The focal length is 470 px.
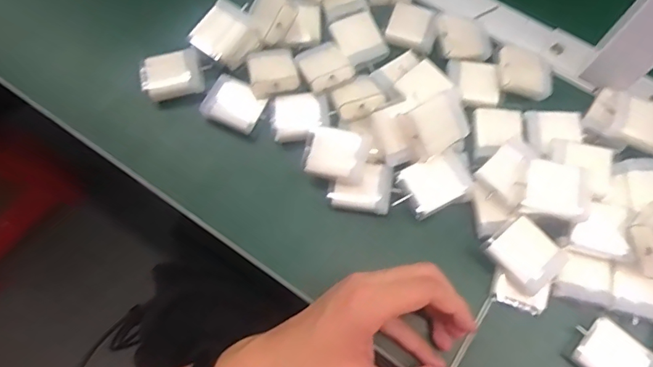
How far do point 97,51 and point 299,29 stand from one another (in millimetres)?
875

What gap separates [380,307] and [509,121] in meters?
0.206

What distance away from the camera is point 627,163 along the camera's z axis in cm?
38.2

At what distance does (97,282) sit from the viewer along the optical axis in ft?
4.269

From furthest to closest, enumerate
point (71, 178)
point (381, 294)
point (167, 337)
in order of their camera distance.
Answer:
1. point (71, 178)
2. point (167, 337)
3. point (381, 294)

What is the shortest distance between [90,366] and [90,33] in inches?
28.79

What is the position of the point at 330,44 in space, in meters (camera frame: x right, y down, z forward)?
(0.004, -0.132, 0.436)

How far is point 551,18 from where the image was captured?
1001 millimetres

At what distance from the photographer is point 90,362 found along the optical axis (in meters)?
0.607

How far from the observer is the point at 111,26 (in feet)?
3.391

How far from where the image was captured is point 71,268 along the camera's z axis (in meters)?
1.259

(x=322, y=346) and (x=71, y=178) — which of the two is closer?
(x=322, y=346)

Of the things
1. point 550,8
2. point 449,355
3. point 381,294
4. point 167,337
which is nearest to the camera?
point 381,294

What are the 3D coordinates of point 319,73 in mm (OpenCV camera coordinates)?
(-6, -96, 403)

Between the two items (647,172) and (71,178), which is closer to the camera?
(647,172)

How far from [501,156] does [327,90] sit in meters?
0.159

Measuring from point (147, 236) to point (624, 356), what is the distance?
120.7 cm

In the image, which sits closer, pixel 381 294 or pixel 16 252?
pixel 381 294

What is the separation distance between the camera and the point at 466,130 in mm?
373

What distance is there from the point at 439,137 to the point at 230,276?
32.3 cm

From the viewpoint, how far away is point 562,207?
0.339m

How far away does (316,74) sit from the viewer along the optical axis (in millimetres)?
403

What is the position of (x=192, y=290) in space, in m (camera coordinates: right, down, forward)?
(-0.154, 0.124, 0.569)
